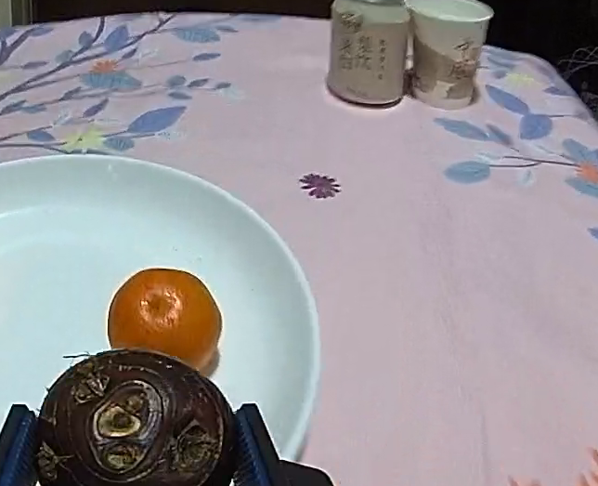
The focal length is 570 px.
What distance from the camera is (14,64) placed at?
0.50 metres

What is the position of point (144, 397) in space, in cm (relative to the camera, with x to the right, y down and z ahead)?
(-2.9, 3.0, 10.5)

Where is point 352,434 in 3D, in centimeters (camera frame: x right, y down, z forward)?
(2.5, 7.9, 23.2)

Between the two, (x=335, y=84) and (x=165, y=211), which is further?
(x=335, y=84)

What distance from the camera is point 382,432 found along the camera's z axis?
23.4 cm

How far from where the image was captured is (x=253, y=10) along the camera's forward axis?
3.980ft

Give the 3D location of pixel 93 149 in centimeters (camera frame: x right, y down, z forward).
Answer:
(-14.2, -6.8, 38.1)

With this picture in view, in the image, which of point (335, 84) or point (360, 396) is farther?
point (335, 84)

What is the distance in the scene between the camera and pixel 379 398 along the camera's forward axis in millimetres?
247

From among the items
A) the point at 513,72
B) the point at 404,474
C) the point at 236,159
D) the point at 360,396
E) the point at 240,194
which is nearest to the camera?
the point at 404,474

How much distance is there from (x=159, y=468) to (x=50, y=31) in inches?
22.95

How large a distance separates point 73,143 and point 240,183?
0.13m

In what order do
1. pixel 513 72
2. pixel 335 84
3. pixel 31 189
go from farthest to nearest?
pixel 513 72, pixel 335 84, pixel 31 189

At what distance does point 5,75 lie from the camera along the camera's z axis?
1.572 feet

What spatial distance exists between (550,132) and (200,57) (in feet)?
1.04

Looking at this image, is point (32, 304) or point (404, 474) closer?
point (404, 474)

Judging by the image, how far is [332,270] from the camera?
30.8 cm

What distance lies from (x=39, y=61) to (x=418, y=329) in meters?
0.44

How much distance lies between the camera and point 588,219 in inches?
14.05

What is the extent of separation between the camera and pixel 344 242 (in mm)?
326

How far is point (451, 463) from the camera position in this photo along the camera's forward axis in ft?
0.74

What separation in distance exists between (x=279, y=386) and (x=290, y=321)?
0.03 m

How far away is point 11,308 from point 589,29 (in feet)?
4.19
